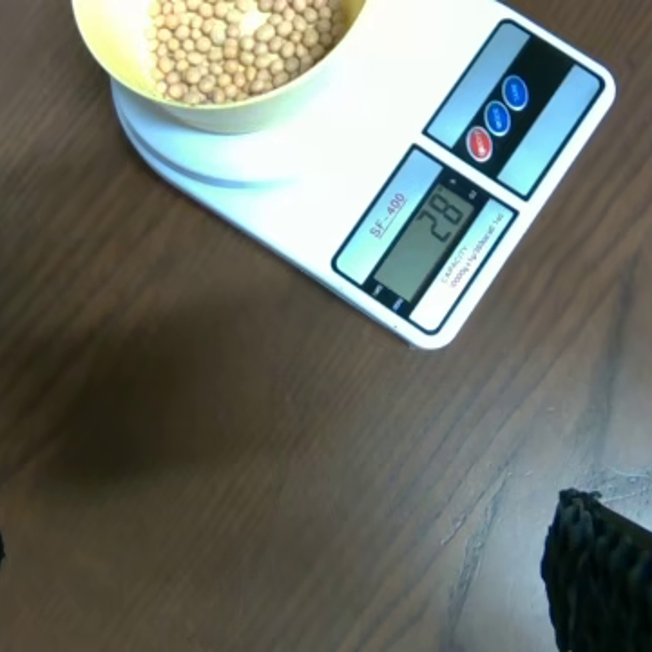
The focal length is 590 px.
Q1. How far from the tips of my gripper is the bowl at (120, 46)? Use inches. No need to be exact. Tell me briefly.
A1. Close to 8 inches.

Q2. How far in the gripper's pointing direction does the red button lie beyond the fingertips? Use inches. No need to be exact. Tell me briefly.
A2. 8 inches from the fingertips.

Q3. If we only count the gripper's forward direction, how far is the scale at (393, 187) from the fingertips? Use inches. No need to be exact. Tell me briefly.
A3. Looks like 7 inches.

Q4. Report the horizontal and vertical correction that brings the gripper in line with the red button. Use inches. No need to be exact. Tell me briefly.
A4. Roughly 4 inches right and 1 inch up.

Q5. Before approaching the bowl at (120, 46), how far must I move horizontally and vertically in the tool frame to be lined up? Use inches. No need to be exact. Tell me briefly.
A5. Shift 2 inches left and 3 inches up.

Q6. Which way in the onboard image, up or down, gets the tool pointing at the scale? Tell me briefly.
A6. Up.

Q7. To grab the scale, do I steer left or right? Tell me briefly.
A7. Right!

